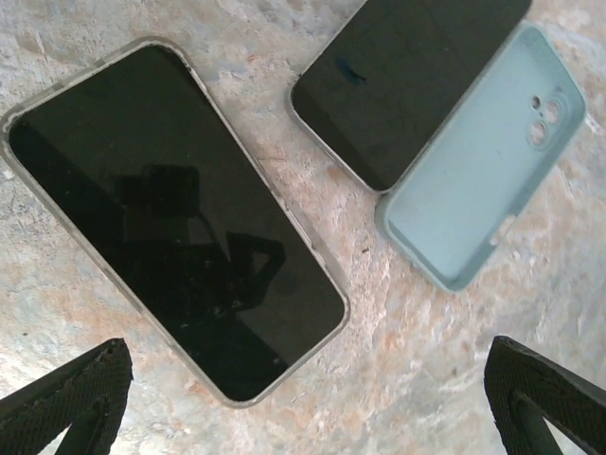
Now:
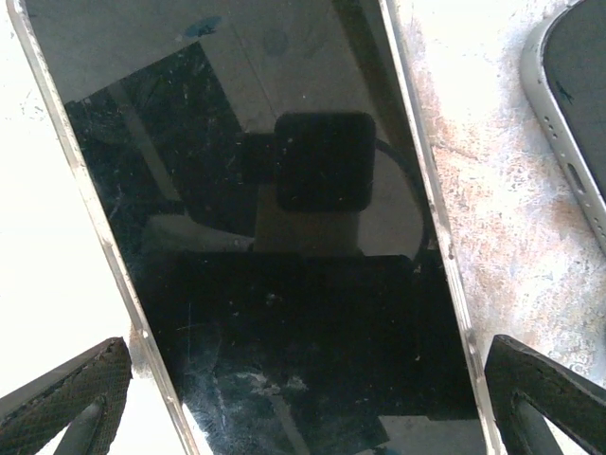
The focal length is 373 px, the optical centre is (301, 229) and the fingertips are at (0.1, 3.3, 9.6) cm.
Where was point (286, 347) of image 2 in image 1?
[225, 287]
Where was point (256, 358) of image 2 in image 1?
[211, 299]
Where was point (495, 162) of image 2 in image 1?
[292, 158]
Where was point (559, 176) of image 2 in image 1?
[324, 156]
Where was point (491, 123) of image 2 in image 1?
[284, 140]
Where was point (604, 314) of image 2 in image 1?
[371, 215]
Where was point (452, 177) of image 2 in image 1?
[274, 172]
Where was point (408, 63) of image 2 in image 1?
[233, 123]
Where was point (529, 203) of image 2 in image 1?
[316, 173]
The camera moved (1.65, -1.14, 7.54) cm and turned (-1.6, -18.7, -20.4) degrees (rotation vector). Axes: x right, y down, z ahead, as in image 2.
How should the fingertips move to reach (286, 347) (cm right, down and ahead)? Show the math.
Match in image 1: (225, 287)
Lens distortion: small
Corrected for the turn = (225, 287) rotated by (1.6, 18.7, 20.4) degrees = (332, 267)
Disparity in y = 267 − 347 = -80 px
Pixels from centre = 267 − 229 = 38 px
Depth = (focal length × move down − pixels from centre × move ahead) ÷ disparity = (373 × (-1.14) − 38 × 7.54) ÷ (-80) = (-425.22 − 286.52) ÷ (-80) = -711.74 ÷ (-80) = 8.9 cm
Right of the camera = (x − centre x) × depth ÷ focal length = (286 − 301) × 8.9 ÷ 373 = -0.4 cm
Down from the camera = (y − centre y) × depth ÷ focal length = (347 − 229) × 8.9 ÷ 373 = 2.8 cm
Offset = (right, down, depth) − fingertips = (-0.4, 2.8, 8.9) − (0.1, 3.3, 9.6) = (-0.5, -0.5, -0.7) cm
Between the fingers? yes
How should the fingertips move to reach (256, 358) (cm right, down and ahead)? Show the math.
Match in image 1: (211, 299)
Lens distortion: small
Corrected for the turn = (211, 299) rotated by (1.6, 18.7, 20.4) degrees = (316, 273)
Disparity in y = 273 − 358 = -85 px
Pixels from centre = 273 − 229 = 44 px
Depth = (focal length × move down − pixels from centre × move ahead) ÷ disparity = (373 × (-1.14) − 44 × 7.54) ÷ (-85) = (-425.22 − 331.76) ÷ (-85) = -756.98 ÷ (-85) = 8.9 cm
Right of the camera = (x − centre x) × depth ÷ focal length = (256 − 301) × 8.9 ÷ 373 = -1.1 cm
Down from the camera = (y − centre y) × depth ÷ focal length = (358 − 229) × 8.9 ÷ 373 = 3.1 cm
Offset = (right, down, depth) − fingertips = (-1.1, 3.1, 8.9) − (0.1, 3.3, 9.6) = (-1.2, -0.2, -0.7) cm
Between the fingers? yes
